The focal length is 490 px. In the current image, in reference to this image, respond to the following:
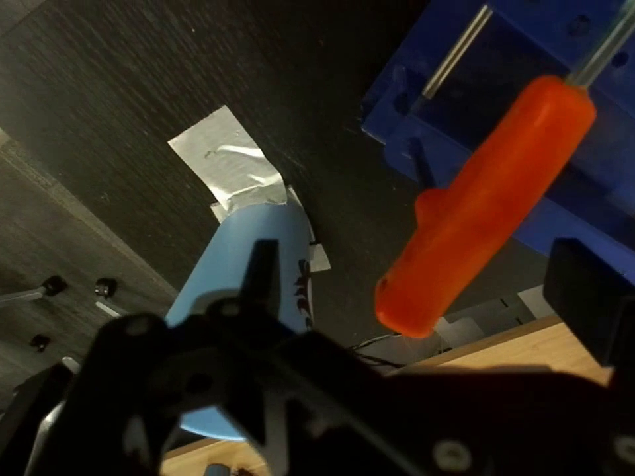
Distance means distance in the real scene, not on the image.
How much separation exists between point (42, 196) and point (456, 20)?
168.2cm

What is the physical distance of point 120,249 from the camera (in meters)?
1.723

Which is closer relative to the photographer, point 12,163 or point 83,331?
point 12,163

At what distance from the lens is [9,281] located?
6.189 ft

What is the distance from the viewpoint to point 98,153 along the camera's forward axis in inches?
12.99

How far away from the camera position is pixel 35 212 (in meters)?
1.662

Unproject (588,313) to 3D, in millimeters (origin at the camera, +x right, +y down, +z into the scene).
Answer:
(72, 20, 127)

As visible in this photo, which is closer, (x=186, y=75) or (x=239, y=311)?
(x=239, y=311)

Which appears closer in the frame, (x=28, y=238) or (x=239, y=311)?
(x=239, y=311)

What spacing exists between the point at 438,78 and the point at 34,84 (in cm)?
24.4

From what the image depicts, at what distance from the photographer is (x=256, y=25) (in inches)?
10.59

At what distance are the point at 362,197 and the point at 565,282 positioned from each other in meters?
0.194

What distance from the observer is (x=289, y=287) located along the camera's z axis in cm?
26.0

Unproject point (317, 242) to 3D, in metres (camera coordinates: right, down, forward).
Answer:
(0.000, 0.003, 0.353)

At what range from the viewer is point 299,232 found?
0.314 metres

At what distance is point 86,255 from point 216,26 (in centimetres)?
168.9

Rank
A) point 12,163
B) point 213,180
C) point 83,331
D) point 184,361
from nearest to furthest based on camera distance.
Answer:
1. point 184,361
2. point 213,180
3. point 12,163
4. point 83,331

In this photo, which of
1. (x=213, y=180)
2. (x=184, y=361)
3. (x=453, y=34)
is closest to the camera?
(x=184, y=361)

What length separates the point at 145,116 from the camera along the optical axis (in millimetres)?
310

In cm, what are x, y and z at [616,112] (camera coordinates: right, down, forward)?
(16.7, -7.0, 26.6)

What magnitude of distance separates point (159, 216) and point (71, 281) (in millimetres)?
1710

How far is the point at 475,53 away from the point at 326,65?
3.22 inches

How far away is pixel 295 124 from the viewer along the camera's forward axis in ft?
0.986
